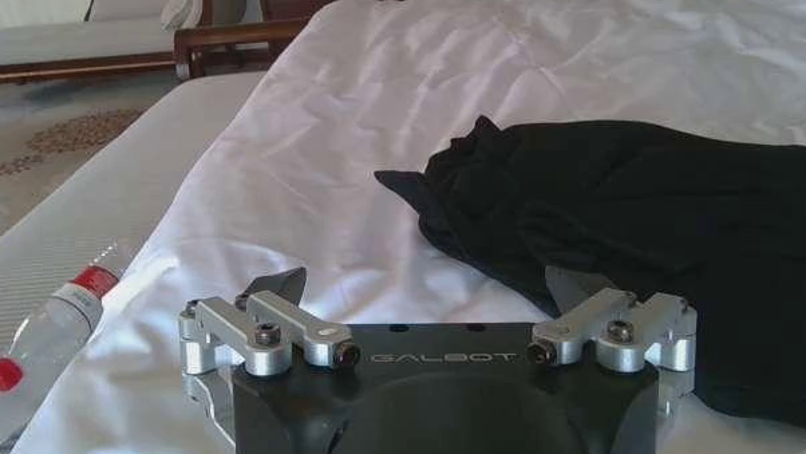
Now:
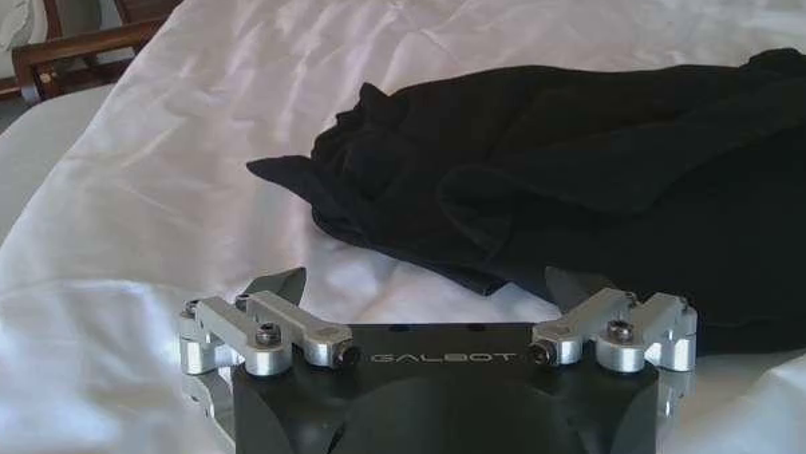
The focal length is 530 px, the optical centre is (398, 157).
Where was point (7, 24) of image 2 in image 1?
[169, 6]
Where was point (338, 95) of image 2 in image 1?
[454, 119]
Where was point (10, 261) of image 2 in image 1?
[183, 216]
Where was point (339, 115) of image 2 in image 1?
[453, 140]
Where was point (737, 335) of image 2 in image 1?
[791, 408]
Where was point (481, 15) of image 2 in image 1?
[601, 61]
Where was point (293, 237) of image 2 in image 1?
[401, 240]
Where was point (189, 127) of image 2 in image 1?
[322, 128]
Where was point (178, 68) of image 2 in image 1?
[316, 72]
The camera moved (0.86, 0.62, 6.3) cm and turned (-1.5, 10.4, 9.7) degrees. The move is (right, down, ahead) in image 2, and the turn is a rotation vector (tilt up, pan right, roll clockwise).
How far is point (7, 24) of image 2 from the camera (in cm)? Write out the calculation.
Same point in image 1: (169, 6)
Lens distortion: small
With the camera's turn undone = (169, 6) rotated by (1.5, -10.4, -9.7) degrees = (14, 28)
Shift in x = 14 - 7 = 7 px, too small to triangulate
Estimated depth ≈ 269.3 cm
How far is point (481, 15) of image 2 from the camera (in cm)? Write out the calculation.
Same point in image 1: (601, 61)
Lens distortion: small
With the camera's turn undone = (601, 61) rotated by (1.5, -10.4, -9.7) degrees = (479, 28)
Shift in y = 28 - 15 = 13 px
Pixels from centre = 28 - 157 = -129 px
Depth = (focal length * move down - pixels from centre * move ahead) / shift = (530 * 0.62 - (-129) * 6.3) / 13 = (328.6 - (-812.7)) / 13 = 1141.3 / 13 = 87.8 cm
